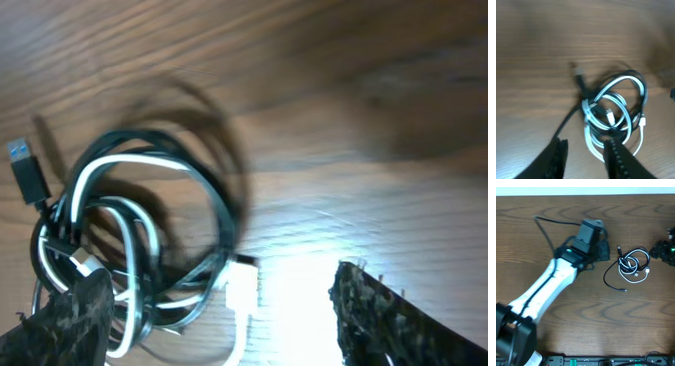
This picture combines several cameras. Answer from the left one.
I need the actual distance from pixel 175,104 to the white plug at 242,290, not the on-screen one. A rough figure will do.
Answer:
Close to 10 cm.
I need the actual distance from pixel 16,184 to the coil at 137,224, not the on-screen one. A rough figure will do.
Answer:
Close to 11 cm.
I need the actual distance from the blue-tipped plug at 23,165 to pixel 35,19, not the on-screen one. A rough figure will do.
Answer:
Close to 9 cm.
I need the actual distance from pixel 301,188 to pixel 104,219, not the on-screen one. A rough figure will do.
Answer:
Close to 12 cm.
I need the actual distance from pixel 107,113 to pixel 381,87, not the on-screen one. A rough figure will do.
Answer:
Close to 14 cm.
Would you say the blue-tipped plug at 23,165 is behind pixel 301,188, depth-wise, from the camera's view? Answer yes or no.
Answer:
yes
